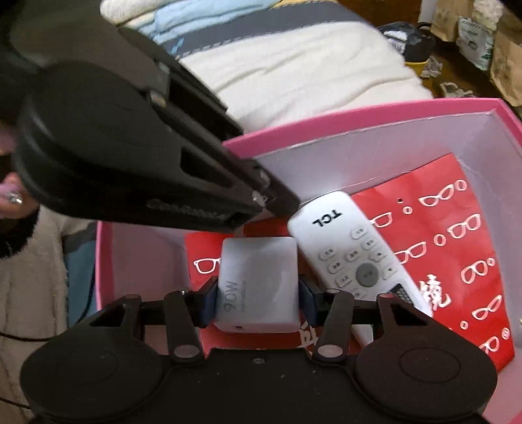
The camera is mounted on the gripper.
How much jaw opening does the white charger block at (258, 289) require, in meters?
0.044
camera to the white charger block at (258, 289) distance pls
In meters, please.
0.128
